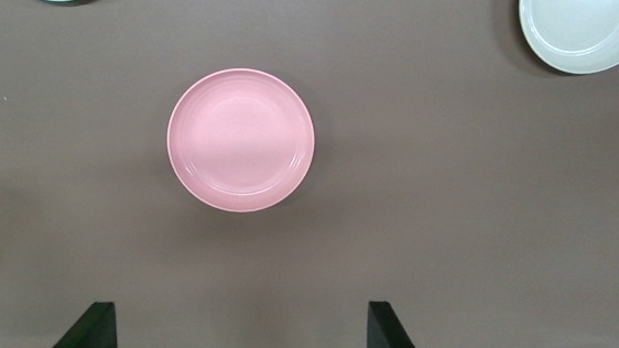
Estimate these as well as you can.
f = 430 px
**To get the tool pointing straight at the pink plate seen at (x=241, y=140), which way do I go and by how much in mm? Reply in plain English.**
Depth aside, aligning with the pink plate seen at (x=241, y=140) needs a move of 30 mm left and 38 mm up.

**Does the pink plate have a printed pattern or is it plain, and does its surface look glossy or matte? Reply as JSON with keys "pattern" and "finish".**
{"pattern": "plain", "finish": "glossy"}

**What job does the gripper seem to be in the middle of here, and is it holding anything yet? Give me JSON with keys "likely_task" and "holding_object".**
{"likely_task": "picking up or arranging dishes on a flat surface", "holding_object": false}

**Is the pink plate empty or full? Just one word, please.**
Empty

